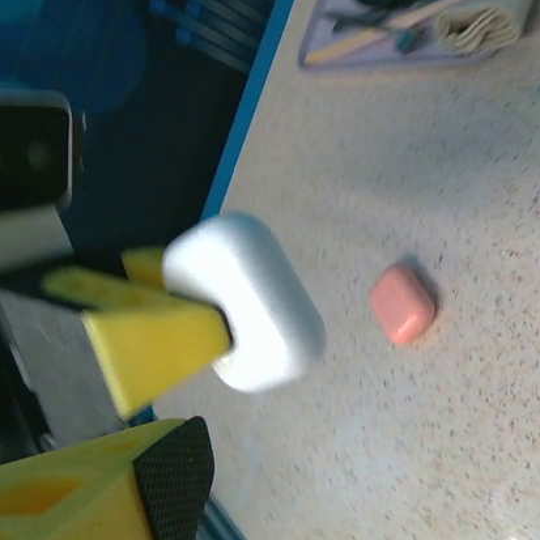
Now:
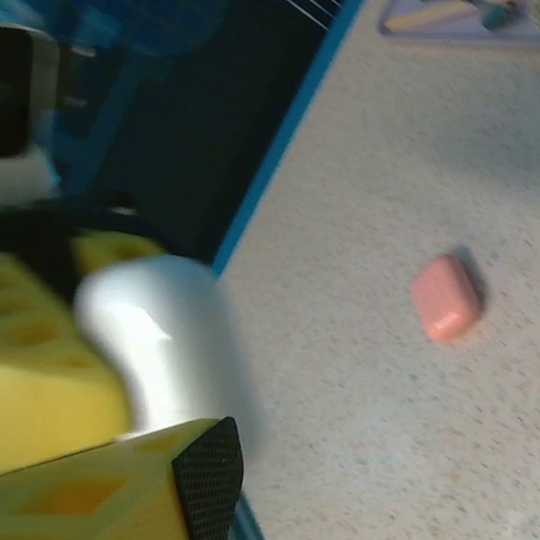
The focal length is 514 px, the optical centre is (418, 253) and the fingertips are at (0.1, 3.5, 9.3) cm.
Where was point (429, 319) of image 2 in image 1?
[390, 327]
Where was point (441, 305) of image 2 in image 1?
[399, 311]
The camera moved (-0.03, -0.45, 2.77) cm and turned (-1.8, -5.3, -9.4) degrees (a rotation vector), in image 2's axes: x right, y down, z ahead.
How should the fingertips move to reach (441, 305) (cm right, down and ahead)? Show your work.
In image 1: (399, 311)
Lens distortion: small
With the camera's turn undone = (399, 311) rotated by (1.8, 5.3, 9.4) degrees = (438, 295)
Parallax in y = 295 - 305 = -10 px
Pixels from centre = 295 - 253 = 42 px
Depth = (focal length · move down - pixels from centre · move ahead) / parallax = (514 · (-0.45) - 42 · 2.77) / (-10) = (-231.3 - 116.34) / (-10) = -347.64 / (-10) = 34.8 cm
Right of the camera = (x - centre x) · depth / focal length = (441 - 418) · 34.8 / 514 = 1.6 cm
Down from the camera = (y - centre y) · depth / focal length = (305 - 253) · 34.8 / 514 = 3.5 cm
Offset = (right, down, depth) - fingertips = (1.6, 3.5, 34.8) - (0.1, 3.5, 9.3) = (1.5, 0.0, 25.5) cm
Is that point where the fingertips would close? no
